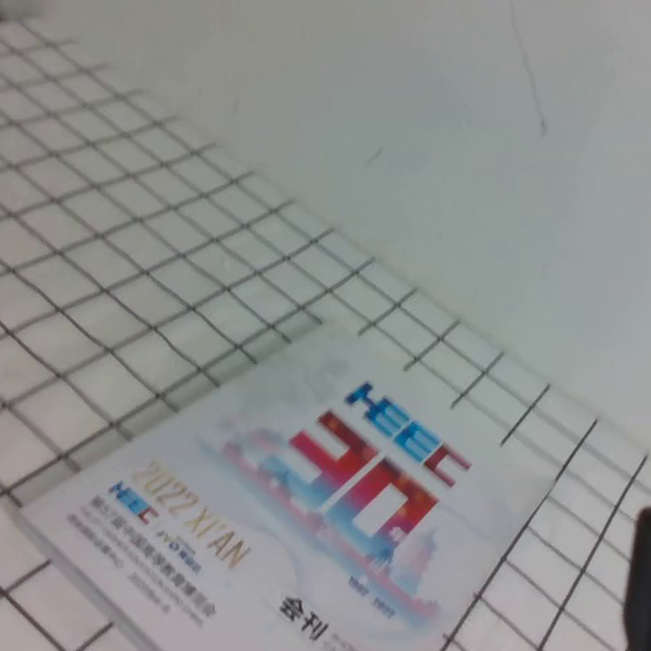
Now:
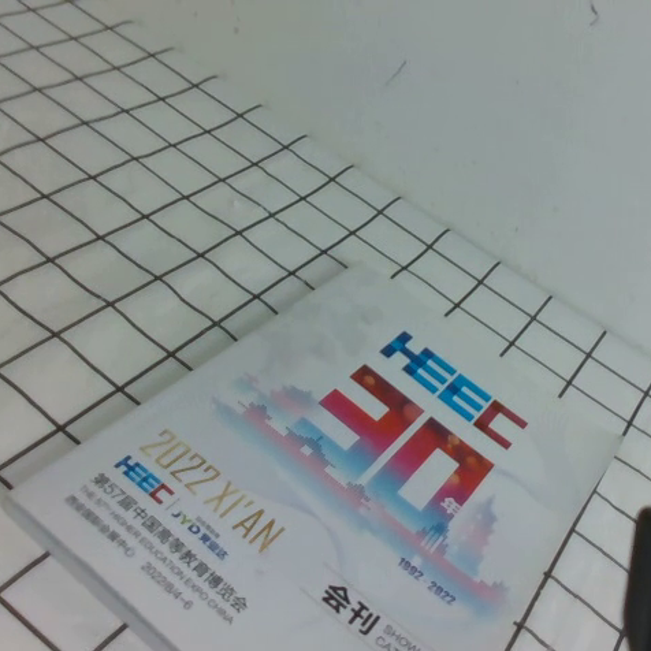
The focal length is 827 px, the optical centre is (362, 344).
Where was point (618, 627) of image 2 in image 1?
[536, 644]
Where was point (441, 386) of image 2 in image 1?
[396, 431]
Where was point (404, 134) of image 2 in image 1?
[376, 205]
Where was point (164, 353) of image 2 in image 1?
[154, 395]
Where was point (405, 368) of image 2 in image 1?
[365, 414]
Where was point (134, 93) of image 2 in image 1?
[141, 159]
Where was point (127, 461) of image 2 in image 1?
[120, 486]
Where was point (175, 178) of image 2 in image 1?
[174, 238]
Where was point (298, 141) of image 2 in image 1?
[286, 206]
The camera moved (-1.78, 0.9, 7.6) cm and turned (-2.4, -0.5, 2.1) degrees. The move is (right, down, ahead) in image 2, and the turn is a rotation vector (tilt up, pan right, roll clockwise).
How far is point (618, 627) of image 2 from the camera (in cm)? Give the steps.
Same point in image 1: (536, 644)
Lens distortion: small
Corrected for the turn = (536, 644) rotated by (2.4, 0.5, -2.1) degrees = (551, 599)
Disparity in x = 551 - 618 = -67 px
Pixels from centre = 551 - 362 = 189 px
Depth = (focal length * move right - pixels from centre * move ahead) / disparity = (827 * (-1.78) - 189 * 7.6) / (-67) = (-1472.06 - 1436.4) / (-67) = -2908.46 / (-67) = 43.4 cm
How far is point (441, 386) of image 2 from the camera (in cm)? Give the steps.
Same point in image 1: (396, 431)
Lens distortion: small
Corrected for the turn = (396, 431) rotated by (2.4, 0.5, -2.1) degrees = (406, 395)
Disparity in x = 406 - 441 = -35 px
Pixels from centre = 406 - 362 = 44 px
Depth = (focal length * move right - pixels from centre * move ahead) / disparity = (827 * (-1.78) - 44 * 7.6) / (-35) = (-1472.06 - 334.4) / (-35) = -1806.46 / (-35) = 51.6 cm
